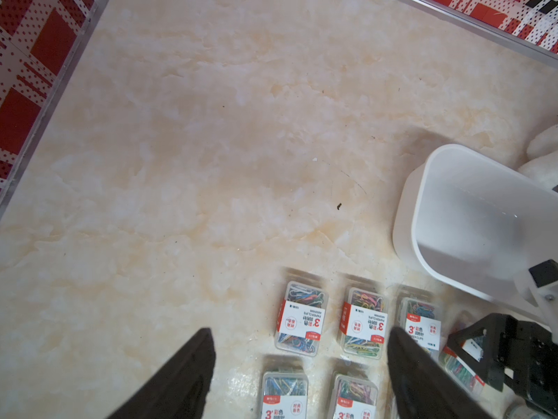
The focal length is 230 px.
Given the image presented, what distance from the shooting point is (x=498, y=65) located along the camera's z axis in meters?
0.395

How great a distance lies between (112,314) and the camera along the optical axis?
0.911 ft

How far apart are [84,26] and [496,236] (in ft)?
2.276

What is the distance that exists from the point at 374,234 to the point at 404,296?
0.290 feet

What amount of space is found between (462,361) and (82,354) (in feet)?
1.442

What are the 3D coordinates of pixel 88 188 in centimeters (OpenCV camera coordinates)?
(-22.2, -2.3, 29.7)

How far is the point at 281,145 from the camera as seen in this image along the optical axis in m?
0.328

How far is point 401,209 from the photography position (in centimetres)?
30.4

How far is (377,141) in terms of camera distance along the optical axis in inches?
13.54

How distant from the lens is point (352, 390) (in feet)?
0.876

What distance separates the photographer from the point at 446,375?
0.216 ft

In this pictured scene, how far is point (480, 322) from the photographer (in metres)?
0.254

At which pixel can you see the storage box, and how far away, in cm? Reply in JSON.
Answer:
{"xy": [468, 224], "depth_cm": 33.2}

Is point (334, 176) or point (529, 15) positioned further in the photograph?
point (529, 15)

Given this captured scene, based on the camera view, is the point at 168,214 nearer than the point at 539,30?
Yes

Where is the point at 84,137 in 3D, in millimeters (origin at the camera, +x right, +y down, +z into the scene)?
(-233, -82, 305)

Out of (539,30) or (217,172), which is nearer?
(217,172)

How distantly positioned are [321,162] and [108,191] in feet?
0.880
